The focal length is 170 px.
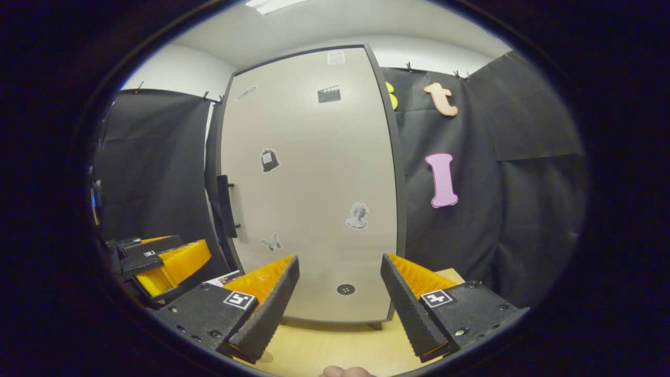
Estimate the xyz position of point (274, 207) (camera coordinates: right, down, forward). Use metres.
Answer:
(-0.114, 0.032, 0.301)

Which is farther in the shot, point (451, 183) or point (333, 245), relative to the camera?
point (451, 183)

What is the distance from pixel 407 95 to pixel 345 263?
99.8 cm

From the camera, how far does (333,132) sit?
26.6 cm

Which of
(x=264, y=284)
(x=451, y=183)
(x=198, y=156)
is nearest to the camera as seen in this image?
(x=264, y=284)

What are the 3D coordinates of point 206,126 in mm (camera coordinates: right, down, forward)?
(-1052, -612, 952)

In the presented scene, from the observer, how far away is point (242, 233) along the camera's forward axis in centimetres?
32.3

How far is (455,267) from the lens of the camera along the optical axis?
66.5cm

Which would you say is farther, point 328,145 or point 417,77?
point 417,77

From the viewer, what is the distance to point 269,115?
0.952 ft

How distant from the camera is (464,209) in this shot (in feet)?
2.167

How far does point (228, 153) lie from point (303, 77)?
0.844 feet

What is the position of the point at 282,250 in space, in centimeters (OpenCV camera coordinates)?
(-10.4, 13.1, 30.4)

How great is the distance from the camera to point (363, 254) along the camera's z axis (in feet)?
0.896

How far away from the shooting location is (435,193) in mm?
706

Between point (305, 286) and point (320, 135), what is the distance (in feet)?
1.121

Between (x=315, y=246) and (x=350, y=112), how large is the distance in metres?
0.276

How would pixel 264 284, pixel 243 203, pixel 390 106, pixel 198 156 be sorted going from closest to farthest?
pixel 264 284, pixel 390 106, pixel 243 203, pixel 198 156

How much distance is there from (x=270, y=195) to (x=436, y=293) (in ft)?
0.995

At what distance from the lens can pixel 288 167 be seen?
0.289 metres

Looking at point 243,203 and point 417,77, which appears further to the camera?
point 417,77

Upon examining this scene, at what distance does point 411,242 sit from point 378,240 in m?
0.580

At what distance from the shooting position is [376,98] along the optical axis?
246mm
